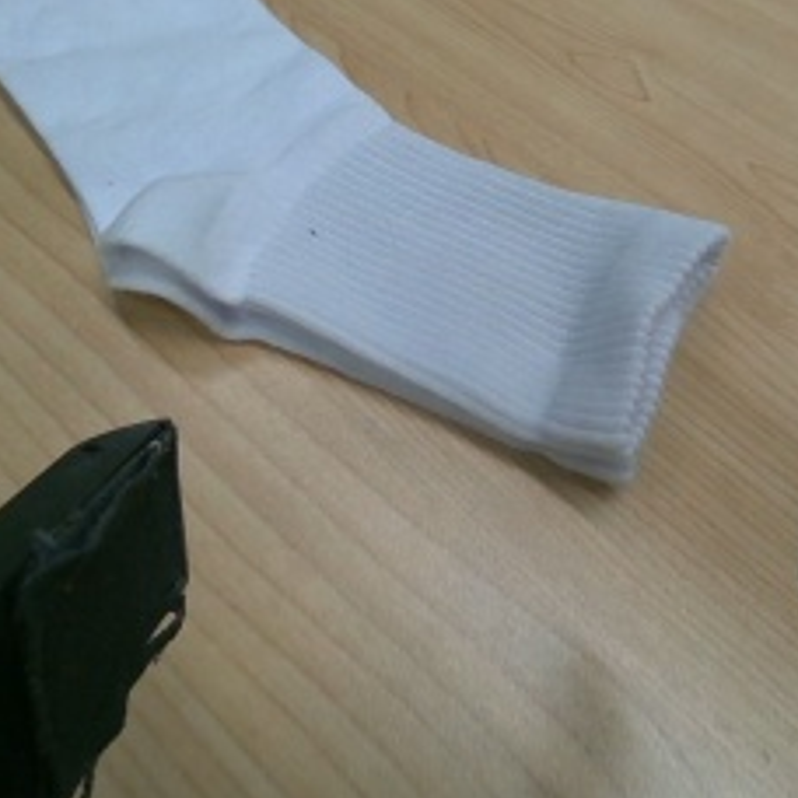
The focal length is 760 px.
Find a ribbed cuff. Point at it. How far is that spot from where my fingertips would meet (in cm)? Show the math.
Where the fingertips would meet: pixel (489, 456), depth ≈ 11.2 cm
Ribbed cuff: pixel (512, 309), depth ≈ 18.8 cm
Ahead = object depth - fingertip depth = 18.8 - 11.2 = 7.6 cm
Right of the fingertips ≈ 1.2 cm
Down from the fingertips ≈ -3.2 cm
Distance = √(ahead² + right² + down²) = √(7.6² + 1.2² + (-3.2)²) = 8.3 cm
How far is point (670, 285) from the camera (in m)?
0.172
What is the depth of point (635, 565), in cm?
16.7
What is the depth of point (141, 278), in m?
0.180
